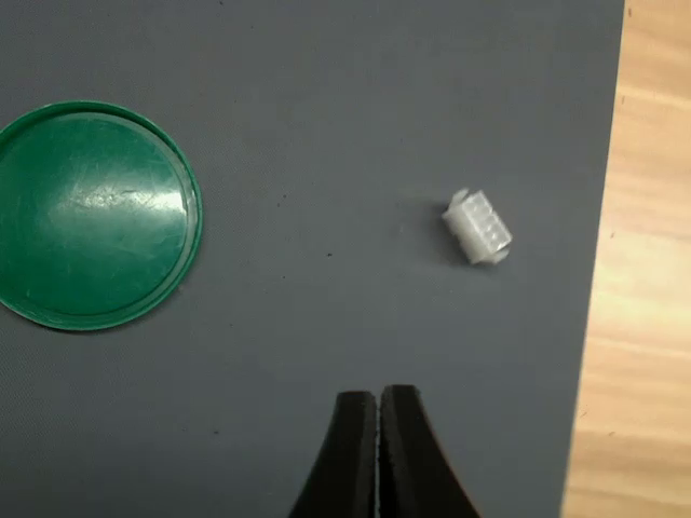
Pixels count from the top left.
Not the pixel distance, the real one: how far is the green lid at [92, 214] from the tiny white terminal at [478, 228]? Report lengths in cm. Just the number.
14.8
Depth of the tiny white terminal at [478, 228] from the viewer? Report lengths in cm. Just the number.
25.2
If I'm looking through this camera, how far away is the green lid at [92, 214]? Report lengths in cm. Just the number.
25.2
